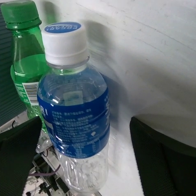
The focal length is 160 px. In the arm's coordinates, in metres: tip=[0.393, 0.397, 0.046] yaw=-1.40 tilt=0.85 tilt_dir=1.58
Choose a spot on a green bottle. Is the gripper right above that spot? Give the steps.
Green bottle: pixel (27, 69)
Where the gripper would land: (107, 103)
Gap right in the picture ≈ -0.058 m
Gap up in the picture ≈ 0.033 m
Picture right, in the arm's axes = (cos(yaw), sin(yaw)) = (cos(-1.40), sin(-1.40)) = (0.170, -0.985)
Picture up, in the arm's axes = (-sin(yaw), cos(yaw)) = (0.985, 0.170)
Move = gap right · picture right + gap up · picture up = -0.058 · (0.170, -0.985) + 0.033 · (0.985, 0.170) = (0.023, 0.063) m
New position = tip + move = (0.393, 0.397) + (0.023, 0.063) = (0.416, 0.460) m
Length of the move = √(0.023² + 0.063²) = 0.067 m
Lined up (within 0.02 m)? 0.067 ≥ 0.02, so no
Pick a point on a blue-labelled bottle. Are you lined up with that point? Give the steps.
Blue-labelled bottle: pixel (76, 118)
Where the gripper would land: (107, 103)
Gap right in the picture ≈ 0.015 m (as if seen from straight overhead; perspective puts the point's pixel left of the landing spot)
Gap up in the picture ≈ 0.029 m (as if seen from straight overhead; perspective puts the point's pixel below the landing spot)
Picture right, in the arm's axes = (cos(yaw), sin(yaw)) = (cos(-1.40), sin(-1.40)) = (0.170, -0.985)
Picture up, in the arm's axes = (-sin(yaw), cos(yaw)) = (0.985, 0.170)
Move = gap right · picture right + gap up · picture up = 0.015 · (0.170, -0.985) + 0.029 · (0.985, 0.170) = (0.031, -0.010) m
New position = tip + move = (0.393, 0.397) + (0.031, -0.010) = (0.424, 0.387) m
Length of the move = √(0.031² + (-0.010)²) = 0.033 m
Lined up (within 0.02 m)? 0.033 ≥ 0.02, so no
